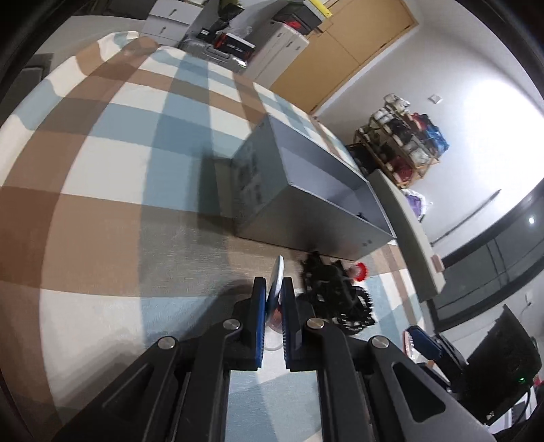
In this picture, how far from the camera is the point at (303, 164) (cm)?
23.0
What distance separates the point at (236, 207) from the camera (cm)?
17.2
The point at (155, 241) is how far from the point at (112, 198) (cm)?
4.4
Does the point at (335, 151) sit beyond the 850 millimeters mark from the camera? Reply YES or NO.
NO
